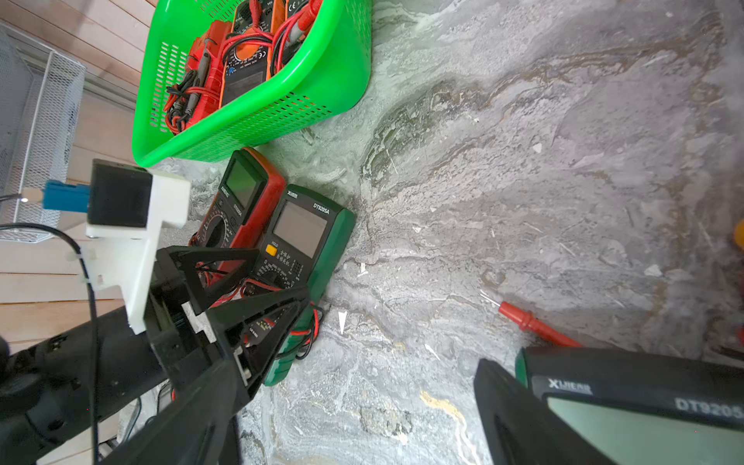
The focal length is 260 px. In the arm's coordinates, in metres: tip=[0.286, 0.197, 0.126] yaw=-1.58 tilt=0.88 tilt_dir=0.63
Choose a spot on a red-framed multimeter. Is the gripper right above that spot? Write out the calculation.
Red-framed multimeter: at (252, 185)
Spot straight below the gripper: (452, 333)
Offset right in the image ≈ -0.206 m
Offset up in the image ≈ 0.137 m
Image right, in the arm's axes = (cos(yaw), sin(yaw)) = (cos(-1.58), sin(-1.58)) = (-0.009, -1.000)
Image up, in the arm's axes = (-sin(yaw), cos(yaw)) = (1.000, -0.009)
Move = offset right · image right + offset up · image up = -0.206 · (-0.009, -1.000) + 0.137 · (1.000, -0.009) = (0.139, 0.205) m
Goal = tip + move = (0.286, 0.197) + (0.139, 0.205) = (0.425, 0.402) m
Distance to move = √(0.139² + 0.205²) = 0.248 m
Lined up (within 0.02 m)? 0.248 ≥ 0.02, so no
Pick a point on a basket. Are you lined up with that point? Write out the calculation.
Basket: at (319, 86)
Spot straight below the gripper: (452, 333)
Offset right in the image ≈ -0.079 m
Offset up in the image ≈ 0.183 m
Image right, in the arm's axes = (cos(yaw), sin(yaw)) = (cos(-1.58), sin(-1.58)) = (-0.009, -1.000)
Image up, in the arm's axes = (-sin(yaw), cos(yaw)) = (1.000, -0.009)
Move = offset right · image right + offset up · image up = -0.079 · (-0.009, -1.000) + 0.183 · (1.000, -0.009) = (0.184, 0.077) m
Goal = tip + move = (0.286, 0.197) + (0.184, 0.077) = (0.470, 0.274) m
Distance to move = √(0.184² + 0.077²) = 0.199 m
Lined up (within 0.02 m)? 0.199 ≥ 0.02, so no
